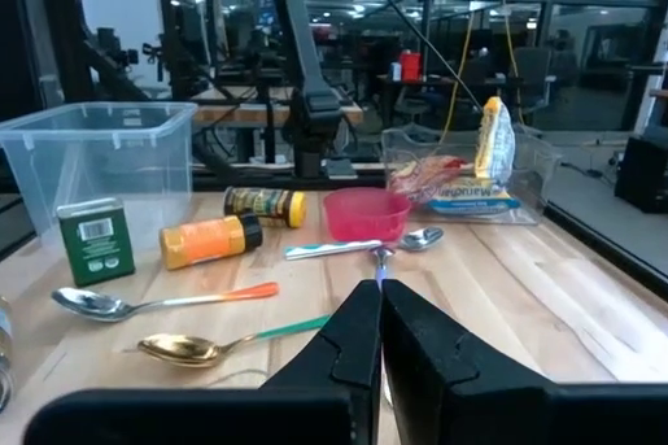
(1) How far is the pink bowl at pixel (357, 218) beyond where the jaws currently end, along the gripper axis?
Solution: 41.0 centimetres in the pointing direction.
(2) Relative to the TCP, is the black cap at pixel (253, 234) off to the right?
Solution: no
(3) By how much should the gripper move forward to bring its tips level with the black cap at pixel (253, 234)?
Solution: 37.9 centimetres or so.
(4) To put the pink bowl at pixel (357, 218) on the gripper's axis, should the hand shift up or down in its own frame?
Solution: Move down.
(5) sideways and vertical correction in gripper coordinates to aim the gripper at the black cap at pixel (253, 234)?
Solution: Move the gripper 12.9 centimetres left and 12.6 centimetres down.
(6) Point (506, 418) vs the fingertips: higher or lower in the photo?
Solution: Point (506, 418) is lower in the photo.
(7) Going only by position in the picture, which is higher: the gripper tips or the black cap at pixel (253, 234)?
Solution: In the picture, the black cap at pixel (253, 234) appears higher than the gripper tips.
